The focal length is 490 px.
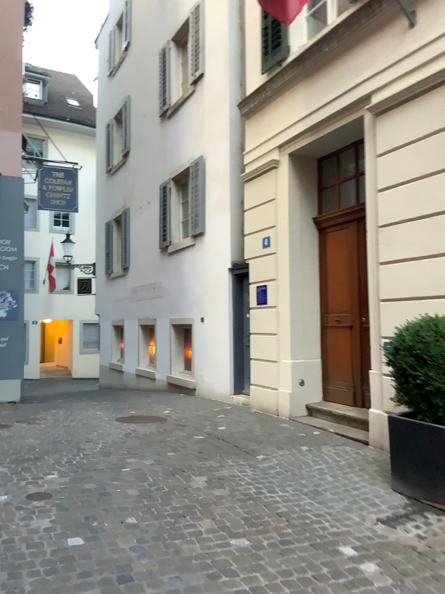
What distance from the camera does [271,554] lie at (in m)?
2.83

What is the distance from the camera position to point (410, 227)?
4.76 m

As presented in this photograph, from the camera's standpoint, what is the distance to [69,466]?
165 inches

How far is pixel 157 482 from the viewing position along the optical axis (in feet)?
12.9

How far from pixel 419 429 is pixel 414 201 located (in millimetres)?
2164

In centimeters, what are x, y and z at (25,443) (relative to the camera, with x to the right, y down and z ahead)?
(-197, 153, 497)

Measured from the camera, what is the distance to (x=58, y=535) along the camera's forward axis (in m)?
2.88

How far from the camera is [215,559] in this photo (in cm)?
273

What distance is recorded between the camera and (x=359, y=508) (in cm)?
359

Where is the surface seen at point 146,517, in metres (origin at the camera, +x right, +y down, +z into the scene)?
(-0.49, 1.48, 3.23)

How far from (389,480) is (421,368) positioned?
3.58 ft

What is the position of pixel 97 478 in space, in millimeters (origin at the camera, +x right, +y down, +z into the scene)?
(-992, 1495, 3943)

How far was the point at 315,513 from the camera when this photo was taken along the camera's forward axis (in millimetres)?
3475

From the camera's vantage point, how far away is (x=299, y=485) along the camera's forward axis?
403 cm
